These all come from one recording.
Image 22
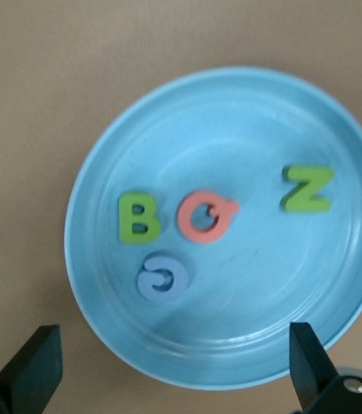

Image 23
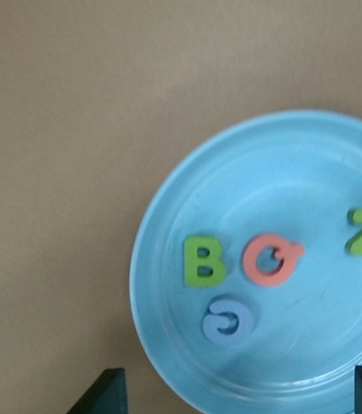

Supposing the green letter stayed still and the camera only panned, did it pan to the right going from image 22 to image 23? no
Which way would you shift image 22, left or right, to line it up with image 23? right
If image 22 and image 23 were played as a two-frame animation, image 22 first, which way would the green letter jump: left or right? right
